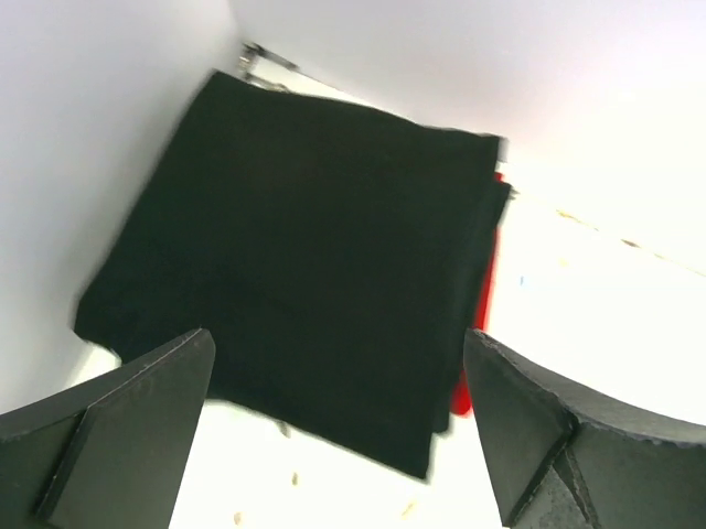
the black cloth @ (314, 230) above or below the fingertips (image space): above
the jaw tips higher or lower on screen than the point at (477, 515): higher
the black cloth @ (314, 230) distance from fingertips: 6.5 in
